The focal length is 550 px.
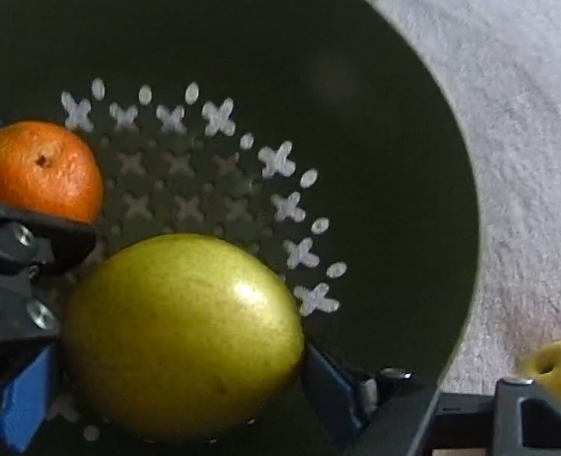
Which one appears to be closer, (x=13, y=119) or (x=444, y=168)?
(x=444, y=168)

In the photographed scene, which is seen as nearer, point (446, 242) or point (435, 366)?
point (435, 366)

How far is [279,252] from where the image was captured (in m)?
0.228

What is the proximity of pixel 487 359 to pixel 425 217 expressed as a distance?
9.3cm

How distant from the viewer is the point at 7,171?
14.7cm

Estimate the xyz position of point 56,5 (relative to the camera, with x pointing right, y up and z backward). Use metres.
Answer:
(-0.081, 0.084, -0.184)

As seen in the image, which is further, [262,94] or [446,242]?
[262,94]

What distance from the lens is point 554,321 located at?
0.811 feet

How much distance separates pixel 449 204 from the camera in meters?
0.171

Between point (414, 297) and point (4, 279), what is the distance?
0.121m

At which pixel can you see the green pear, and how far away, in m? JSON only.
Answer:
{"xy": [182, 335], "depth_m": 0.116}

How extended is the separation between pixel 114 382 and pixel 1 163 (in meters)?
0.077

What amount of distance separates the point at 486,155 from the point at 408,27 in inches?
3.41

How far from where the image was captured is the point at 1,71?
18.5cm

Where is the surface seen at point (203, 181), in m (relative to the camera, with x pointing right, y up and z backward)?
(-0.032, 0.020, -0.232)

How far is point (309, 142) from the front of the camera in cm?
22.5

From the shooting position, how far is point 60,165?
0.508 ft

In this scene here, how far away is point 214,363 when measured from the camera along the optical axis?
0.117 meters
